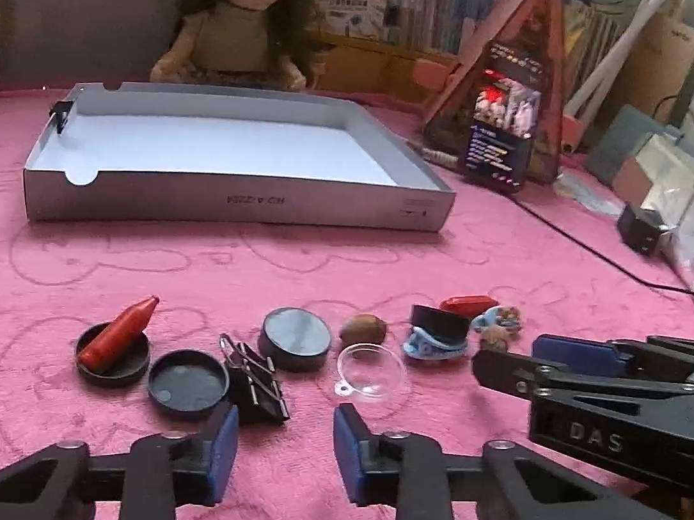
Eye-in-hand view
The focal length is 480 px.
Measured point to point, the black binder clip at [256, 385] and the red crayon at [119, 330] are 6.3 cm apart.
